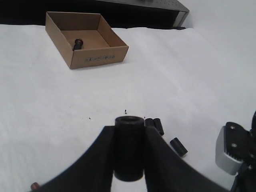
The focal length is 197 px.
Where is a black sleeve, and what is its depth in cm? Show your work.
Location: (129, 151)
Opposite edges: (128, 181), (130, 116)
Size in pixels = sqrt((130 - 128)^2 + (181 - 116)^2) = 65 px
True size ≈ 3.5 cm
Depth = focal length * true size / size in pixels = 197 * 3.5 / 65 = 10.6 cm
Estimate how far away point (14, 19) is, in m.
0.496
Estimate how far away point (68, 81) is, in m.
0.403
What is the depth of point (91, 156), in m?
0.082
